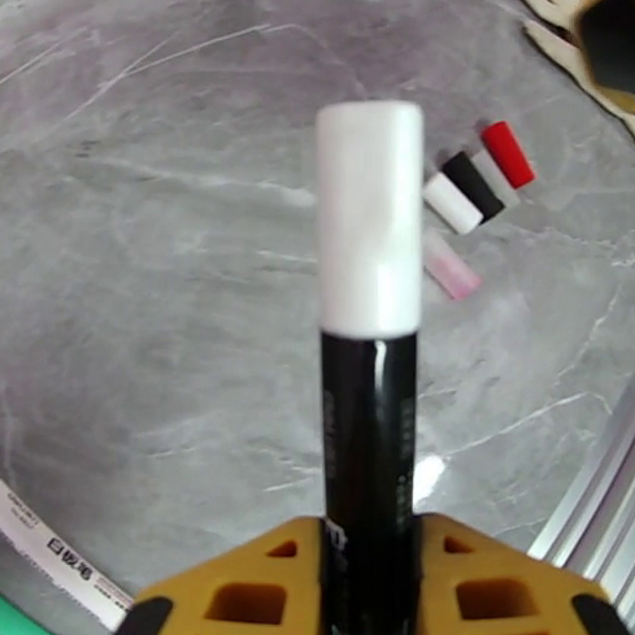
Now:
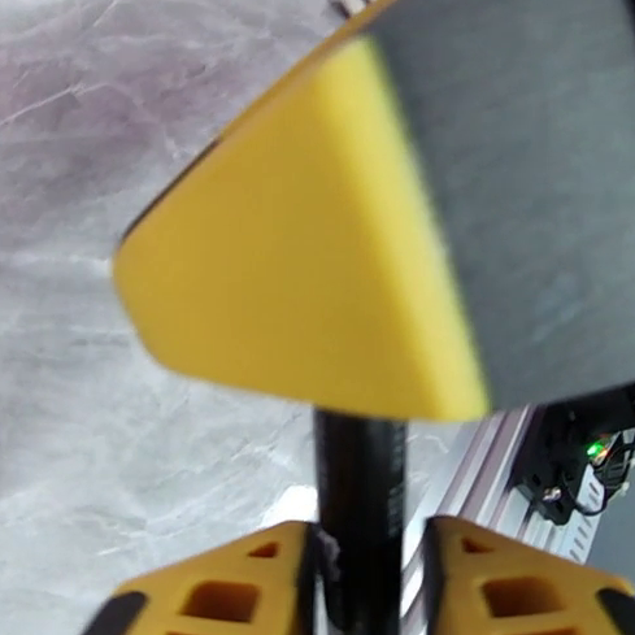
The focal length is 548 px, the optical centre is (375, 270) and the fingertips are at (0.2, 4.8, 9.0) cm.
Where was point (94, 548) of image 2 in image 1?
[262, 483]
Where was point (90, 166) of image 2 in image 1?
[280, 100]
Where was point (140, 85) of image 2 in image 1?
[325, 30]
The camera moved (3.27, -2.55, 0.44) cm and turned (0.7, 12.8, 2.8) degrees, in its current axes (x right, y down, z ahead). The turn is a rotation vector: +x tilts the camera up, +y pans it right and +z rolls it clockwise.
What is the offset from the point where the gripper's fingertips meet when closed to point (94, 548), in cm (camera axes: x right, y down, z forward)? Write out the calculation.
Same point in image 1: (262, 483)
Lens distortion: too large to triangulate
Depth by eye ≈ 17.5 cm
Right of the camera ≈ -11.4 cm
Down from the camera ≈ 11.3 cm
From the fingertips = (right, down, depth) - fingertips = (-11.4, 11.3, 17.5) - (0.2, 4.8, 9.0) = (-11.6, 6.5, 8.5) cm
Is that point where the fingertips would close? no
